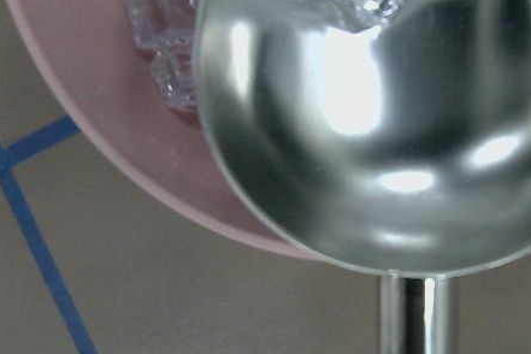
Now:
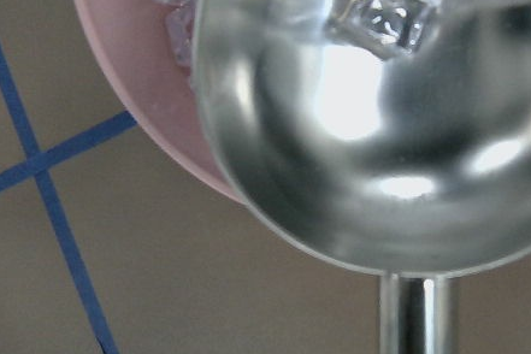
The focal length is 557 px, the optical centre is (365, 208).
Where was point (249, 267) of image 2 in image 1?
[239, 274]
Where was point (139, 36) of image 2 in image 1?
[91, 28]
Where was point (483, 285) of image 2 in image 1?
[497, 293]
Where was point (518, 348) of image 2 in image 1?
out of view
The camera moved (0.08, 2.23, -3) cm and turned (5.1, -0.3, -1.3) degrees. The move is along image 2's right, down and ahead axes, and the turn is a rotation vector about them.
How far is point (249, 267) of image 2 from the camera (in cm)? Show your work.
Match in image 1: (239, 274)
Lens distortion: small
Corrected for the turn = (239, 274) rotated by (-5.1, 0.3, 1.3) degrees = (238, 322)
Parallax in y = 322 - 267 = 55 px
Pixels from centre = 322 - 208 = 114 px
Depth = (focal length * move down - pixels from centre * move ahead) / parallax = (557 * 2.23 - 114 * (-3)) / 55 = (1242.11 - (-342)) / 55 = 1584.11 / 55 = 28.8 cm
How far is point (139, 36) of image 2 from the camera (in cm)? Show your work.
Match in image 1: (91, 28)
Lens distortion: small
Corrected for the turn = (91, 28) rotated by (-5.1, 0.3, 1.3) degrees = (105, 76)
Parallax in y = 76 - 36 = 40 px
Pixels from centre = 76 - 208 = -132 px
Depth = (focal length * move down - pixels from centre * move ahead) / parallax = (557 * 2.23 - (-132) * (-3)) / 40 = (1242.11 - 396) / 40 = 846.11 / 40 = 21.2 cm
